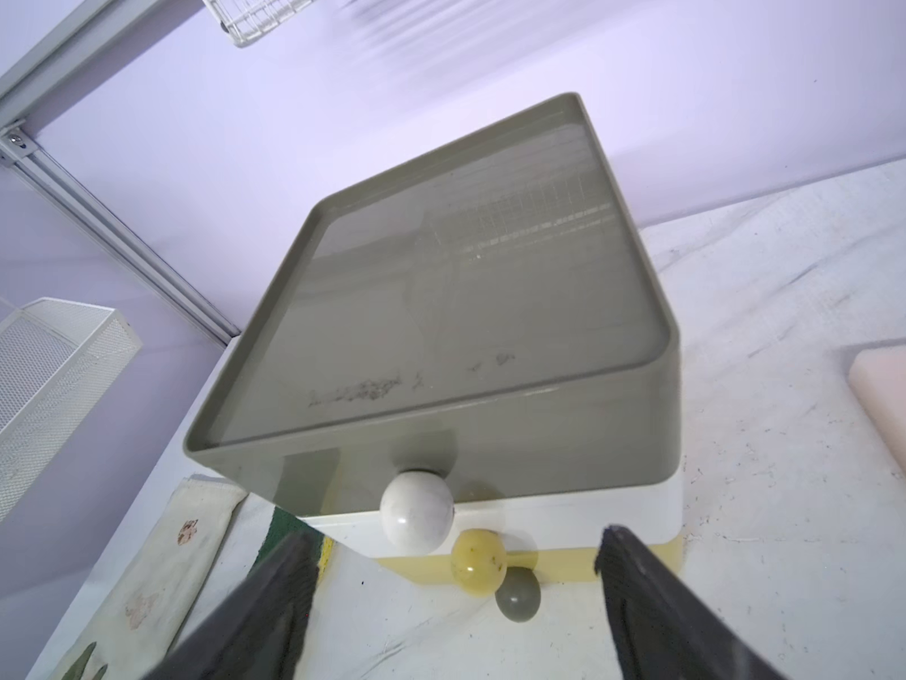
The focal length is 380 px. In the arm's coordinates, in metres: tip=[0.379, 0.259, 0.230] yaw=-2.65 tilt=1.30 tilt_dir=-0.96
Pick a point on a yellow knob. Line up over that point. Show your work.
Yellow knob: pixel (480, 565)
Where the gripper would land: (600, 676)
Gap right in the picture ≈ -0.030 m
Gap up in the picture ≈ 0.027 m
Picture right, in the arm's axes = (cos(yaw), sin(yaw)) = (cos(-2.65), sin(-2.65)) = (-0.882, -0.472)
Picture up, in the arm's axes = (-sin(yaw), cos(yaw)) = (0.472, -0.882)
Move = gap right × picture right + gap up × picture up = -0.030 × (-0.882, -0.472) + 0.027 × (0.472, -0.882) = (0.039, -0.010) m
Target = tip + move = (0.379, 0.259) + (0.039, -0.010) = (0.418, 0.249) m
Length of the move = √(0.039² + (-0.010)²) = 0.040 m
Lined up already (within 0.02 m)? 0.040 ≥ 0.02, so no
